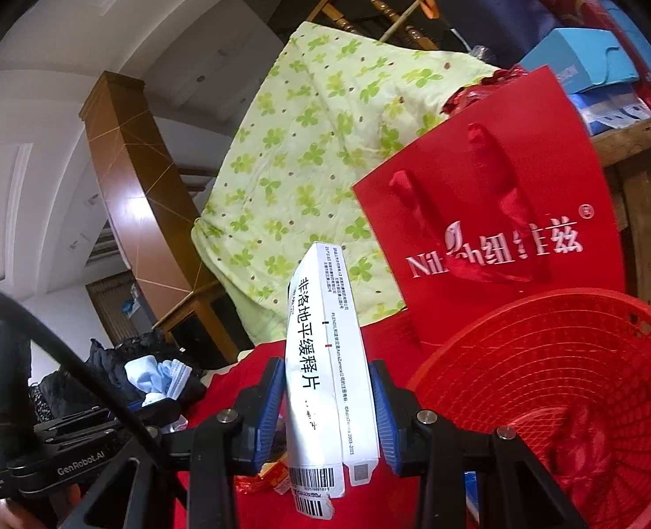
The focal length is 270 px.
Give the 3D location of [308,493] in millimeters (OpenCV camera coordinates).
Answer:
(-6, 86, 76)

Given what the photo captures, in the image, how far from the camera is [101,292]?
11.901 ft

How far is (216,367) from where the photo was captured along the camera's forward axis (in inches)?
48.51

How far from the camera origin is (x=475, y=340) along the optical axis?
8.85 inches

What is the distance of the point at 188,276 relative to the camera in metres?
1.21

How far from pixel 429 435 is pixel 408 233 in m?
0.34

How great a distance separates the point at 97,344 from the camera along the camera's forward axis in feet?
2.87

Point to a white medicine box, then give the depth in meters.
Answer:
(323,370), 0.103 meters

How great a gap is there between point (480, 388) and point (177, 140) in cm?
342.6

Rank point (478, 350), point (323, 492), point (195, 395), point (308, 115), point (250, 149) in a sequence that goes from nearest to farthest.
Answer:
point (323, 492) → point (478, 350) → point (195, 395) → point (308, 115) → point (250, 149)

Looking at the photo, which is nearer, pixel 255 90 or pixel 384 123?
pixel 384 123

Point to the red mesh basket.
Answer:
(563,379)

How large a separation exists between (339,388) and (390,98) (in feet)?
2.41

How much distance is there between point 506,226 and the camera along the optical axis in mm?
244

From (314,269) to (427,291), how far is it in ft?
1.01

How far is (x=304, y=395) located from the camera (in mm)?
99

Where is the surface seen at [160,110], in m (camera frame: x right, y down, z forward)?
(-1.660, -1.628, 2.088)

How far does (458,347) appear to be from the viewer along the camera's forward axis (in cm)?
22.4

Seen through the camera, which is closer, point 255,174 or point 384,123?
point 384,123
